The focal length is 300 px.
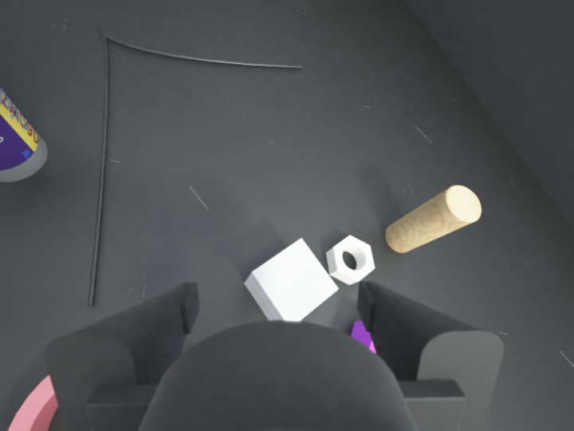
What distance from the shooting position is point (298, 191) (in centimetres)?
27.0

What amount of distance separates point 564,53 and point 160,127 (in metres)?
0.554

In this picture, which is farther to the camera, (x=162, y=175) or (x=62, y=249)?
(x=162, y=175)

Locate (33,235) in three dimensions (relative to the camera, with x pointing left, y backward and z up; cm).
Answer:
(17.2, -20.5, -1.3)

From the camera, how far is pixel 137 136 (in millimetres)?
251

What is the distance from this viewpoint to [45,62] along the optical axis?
256 mm

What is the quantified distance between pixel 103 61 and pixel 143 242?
17.5 centimetres

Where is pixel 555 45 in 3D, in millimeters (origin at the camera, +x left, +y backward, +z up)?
(-388, -435, 245)

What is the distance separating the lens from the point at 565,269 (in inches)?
12.33

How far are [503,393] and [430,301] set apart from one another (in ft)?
0.293

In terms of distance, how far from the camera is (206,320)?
0.693ft

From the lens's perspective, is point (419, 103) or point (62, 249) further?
point (419, 103)

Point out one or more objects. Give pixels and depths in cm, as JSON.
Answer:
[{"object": "cylinder", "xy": [434, 219], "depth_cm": 21.6}, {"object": "nut", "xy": [359, 256], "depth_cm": 25.0}, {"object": "cube", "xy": [290, 284], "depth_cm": 19.3}]

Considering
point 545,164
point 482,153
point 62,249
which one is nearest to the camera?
point 62,249

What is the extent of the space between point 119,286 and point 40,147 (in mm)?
117

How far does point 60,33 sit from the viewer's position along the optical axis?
0.271 m

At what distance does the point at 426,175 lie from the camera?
0.315 metres

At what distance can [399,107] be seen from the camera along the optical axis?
13.56 inches
